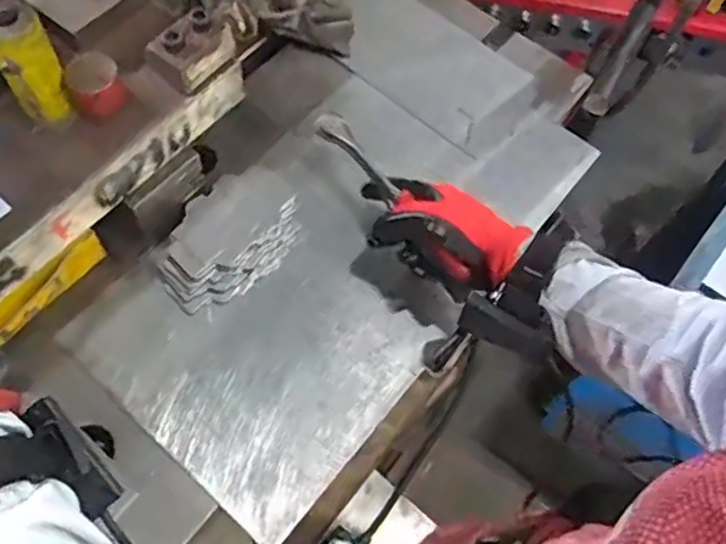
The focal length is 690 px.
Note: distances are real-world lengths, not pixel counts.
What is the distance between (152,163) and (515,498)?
1130 millimetres

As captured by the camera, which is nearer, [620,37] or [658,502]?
[658,502]

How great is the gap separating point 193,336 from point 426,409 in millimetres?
955

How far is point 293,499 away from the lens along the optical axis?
0.556 meters

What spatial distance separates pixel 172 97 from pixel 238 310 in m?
0.196

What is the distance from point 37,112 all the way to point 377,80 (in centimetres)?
36.5

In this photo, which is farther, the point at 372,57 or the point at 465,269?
the point at 372,57

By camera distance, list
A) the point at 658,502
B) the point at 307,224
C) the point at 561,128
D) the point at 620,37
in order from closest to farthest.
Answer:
the point at 658,502 < the point at 307,224 < the point at 561,128 < the point at 620,37

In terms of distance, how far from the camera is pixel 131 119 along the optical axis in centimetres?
54.6

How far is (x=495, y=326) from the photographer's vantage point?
52.9 cm

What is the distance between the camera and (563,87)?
76.0 cm

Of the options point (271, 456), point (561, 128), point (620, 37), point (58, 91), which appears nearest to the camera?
point (58, 91)

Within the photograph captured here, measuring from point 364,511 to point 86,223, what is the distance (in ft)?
3.181

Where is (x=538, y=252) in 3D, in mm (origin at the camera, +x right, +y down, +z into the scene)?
(140, -17, 553)

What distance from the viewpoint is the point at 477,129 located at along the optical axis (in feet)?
2.380

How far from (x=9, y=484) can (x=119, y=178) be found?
28.3 cm

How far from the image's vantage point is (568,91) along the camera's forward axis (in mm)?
756

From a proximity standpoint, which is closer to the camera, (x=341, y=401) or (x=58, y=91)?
(x=58, y=91)

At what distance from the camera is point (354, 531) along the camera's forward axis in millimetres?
1337

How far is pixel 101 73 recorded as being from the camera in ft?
1.693

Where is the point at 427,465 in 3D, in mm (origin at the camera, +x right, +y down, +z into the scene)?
(130, 388, 1423)

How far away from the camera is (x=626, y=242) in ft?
6.292

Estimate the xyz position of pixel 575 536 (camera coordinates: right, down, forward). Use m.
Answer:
(0.147, 0.182, 0.492)
